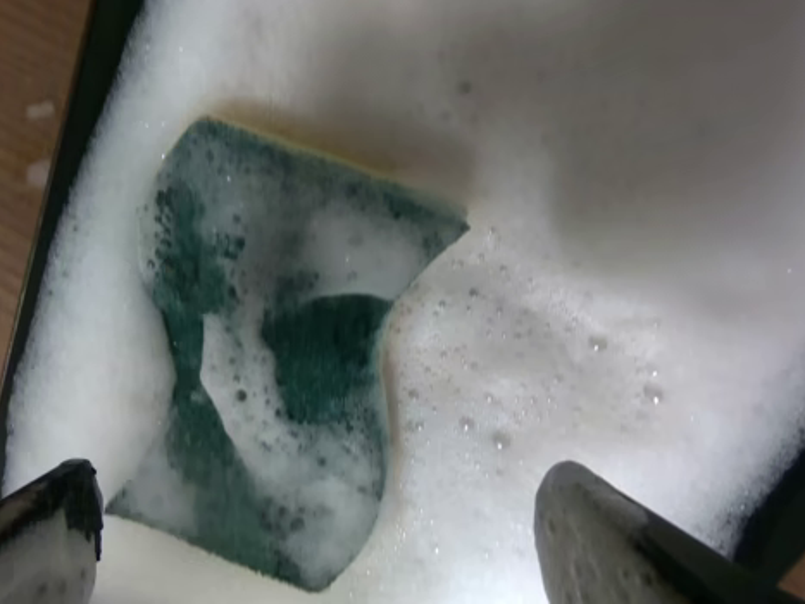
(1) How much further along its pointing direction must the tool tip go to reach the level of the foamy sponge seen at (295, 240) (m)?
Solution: In the gripper's forward direction, the gap from the tips to the foamy sponge seen at (295, 240) measures 0.056 m.
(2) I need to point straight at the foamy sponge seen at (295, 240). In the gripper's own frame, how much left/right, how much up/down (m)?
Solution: To center the foamy sponge seen at (295, 240) on the tool axis, the gripper moves 0.005 m to the left and 0.024 m up.
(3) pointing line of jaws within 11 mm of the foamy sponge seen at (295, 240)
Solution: no
